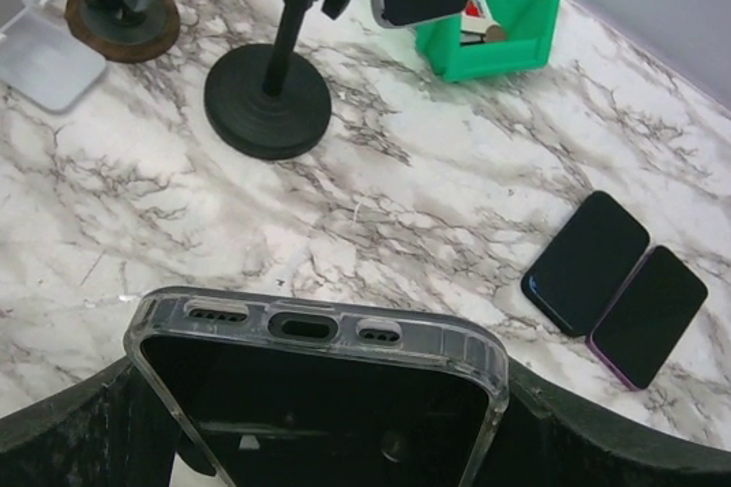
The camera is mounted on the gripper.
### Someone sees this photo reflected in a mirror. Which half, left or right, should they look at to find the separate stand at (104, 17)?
right

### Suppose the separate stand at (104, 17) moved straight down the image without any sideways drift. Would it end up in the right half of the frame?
no

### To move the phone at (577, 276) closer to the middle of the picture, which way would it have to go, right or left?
left

